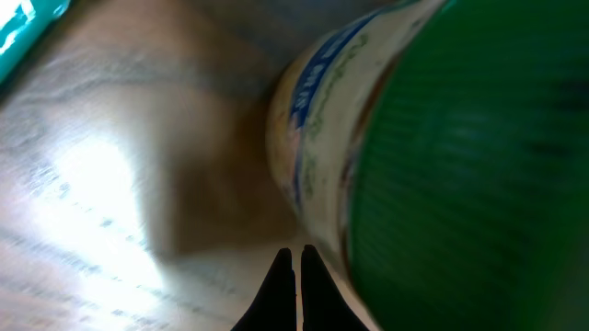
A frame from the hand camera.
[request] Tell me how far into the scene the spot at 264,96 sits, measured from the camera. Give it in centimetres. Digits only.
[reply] 9.5
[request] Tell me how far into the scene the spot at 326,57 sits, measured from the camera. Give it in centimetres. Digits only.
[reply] 7.0
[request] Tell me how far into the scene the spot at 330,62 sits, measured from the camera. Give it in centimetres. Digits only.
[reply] 6.7
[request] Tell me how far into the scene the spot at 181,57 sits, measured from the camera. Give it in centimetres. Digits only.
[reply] 8.5
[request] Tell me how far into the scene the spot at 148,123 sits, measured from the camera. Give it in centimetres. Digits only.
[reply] 8.7
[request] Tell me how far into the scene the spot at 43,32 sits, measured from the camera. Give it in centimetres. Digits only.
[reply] 7.6
